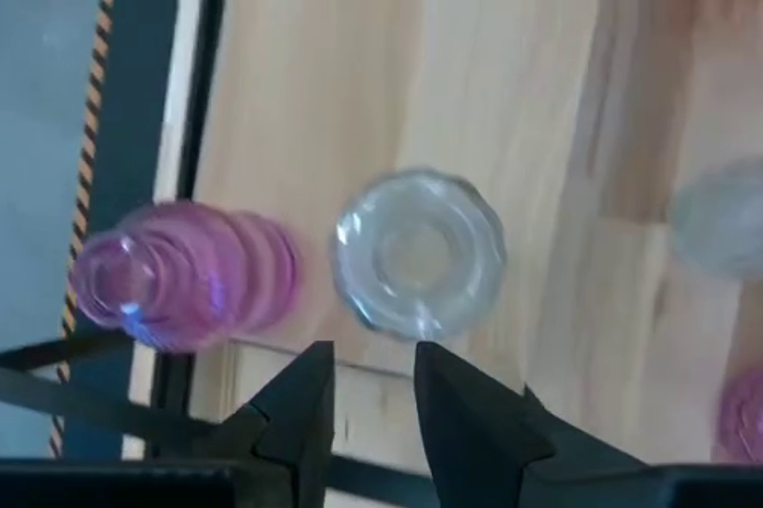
how much to nudge the hand left or right for the pink vase @ (184, 274)
Answer in a sentence.
The left/right displacement of the pink vase @ (184, 274) relative to the tool tip is 6.3 cm to the left.
Depth estimate for the pink vase @ (184, 274), please. Answer in a sentence.
Measured from the camera, the pink vase @ (184, 274) is 17.0 cm away.
